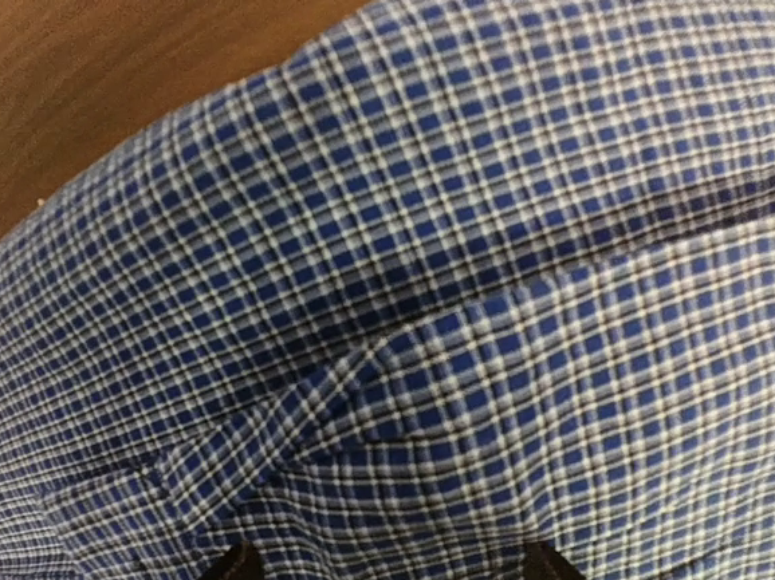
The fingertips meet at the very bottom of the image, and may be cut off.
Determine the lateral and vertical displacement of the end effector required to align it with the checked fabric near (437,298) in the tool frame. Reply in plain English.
The in-plane displacement from the gripper axis to the checked fabric near (437,298) amounts to 0.9 cm right and 5.4 cm up.
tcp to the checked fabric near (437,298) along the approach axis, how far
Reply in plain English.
In the pointing direction, the distance still to close between the jaws and the checked fabric near (437,298) is 2.8 cm.
